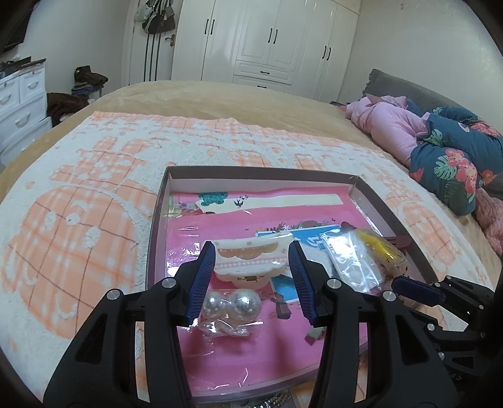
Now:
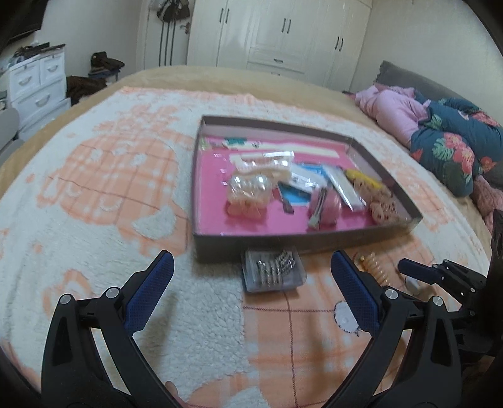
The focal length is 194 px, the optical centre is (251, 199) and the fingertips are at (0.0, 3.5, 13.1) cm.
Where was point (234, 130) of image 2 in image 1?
[212, 182]
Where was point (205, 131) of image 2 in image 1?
[174, 186]
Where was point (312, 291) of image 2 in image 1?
out of view
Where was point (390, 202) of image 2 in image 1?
[404, 266]
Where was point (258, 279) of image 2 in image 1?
out of view
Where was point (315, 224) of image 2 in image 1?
[317, 335]
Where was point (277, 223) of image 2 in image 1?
[269, 338]
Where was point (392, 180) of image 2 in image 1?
[406, 235]
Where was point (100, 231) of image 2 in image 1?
[62, 344]
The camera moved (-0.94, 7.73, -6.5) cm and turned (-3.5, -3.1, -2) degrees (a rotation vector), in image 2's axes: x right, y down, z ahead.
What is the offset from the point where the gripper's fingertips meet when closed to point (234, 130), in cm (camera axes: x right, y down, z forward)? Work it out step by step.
Match in image 1: (212, 182)
Lens distortion: too large to triangulate
Depth by eye ≈ 30.4 cm
Right of the camera ≈ -2.7 cm
Down from the camera ≈ -11.5 cm
From the fingertips = (right, down, depth) - fingertips = (-2.7, -11.5, 30.4) - (0.0, 3.5, 13.1) = (-2.7, -15.0, 17.3) cm
Between the fingers? no
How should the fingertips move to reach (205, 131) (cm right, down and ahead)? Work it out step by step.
Match in image 1: (174, 186)
Lens distortion: too large to triangulate
Depth by eye ≈ 29.3 cm
Right of the camera ≈ -7.3 cm
Down from the camera ≈ -11.1 cm
From the fingertips = (right, down, depth) - fingertips = (-7.3, -11.1, 29.3) - (0.0, 3.5, 13.1) = (-7.3, -14.6, 16.2) cm
Between the fingers? no
